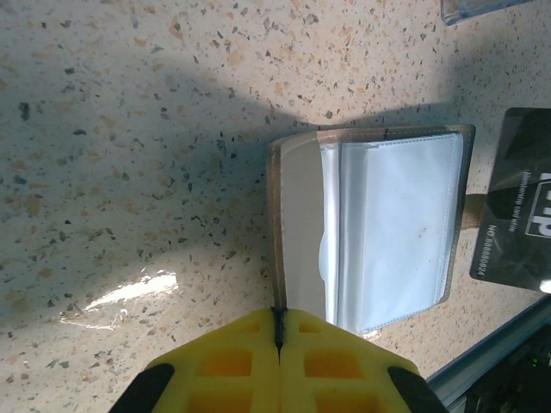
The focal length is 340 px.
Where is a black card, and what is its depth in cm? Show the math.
Location: (513, 241)
Edge pixels: (510, 109), (510, 285)
Size in the image = 285 − 109 = 176 px
Physical size ≈ 8.6 cm
Depth = focal length × physical size ÷ size in the image = 340 × 8.6 ÷ 176 = 16.6 cm
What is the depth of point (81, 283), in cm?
10.1
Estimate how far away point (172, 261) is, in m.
0.116
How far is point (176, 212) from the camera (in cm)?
11.3
